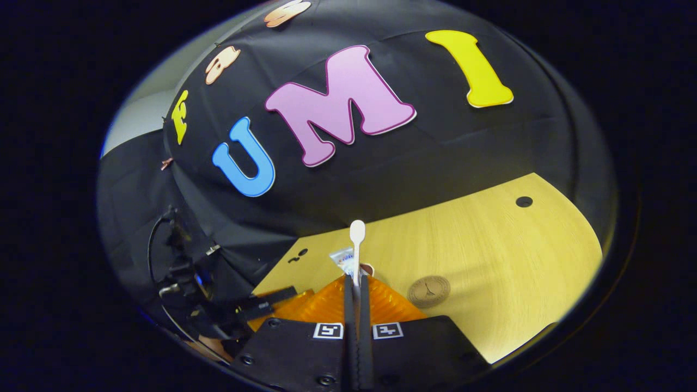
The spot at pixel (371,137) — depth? About 44.5 cm.
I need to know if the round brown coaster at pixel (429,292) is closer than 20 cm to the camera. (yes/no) No.
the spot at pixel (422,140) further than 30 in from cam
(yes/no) No.
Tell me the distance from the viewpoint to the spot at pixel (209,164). About 60.6 cm.
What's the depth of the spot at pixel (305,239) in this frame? About 82.3 cm.
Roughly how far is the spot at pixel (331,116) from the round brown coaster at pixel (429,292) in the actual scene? About 52.8 cm.
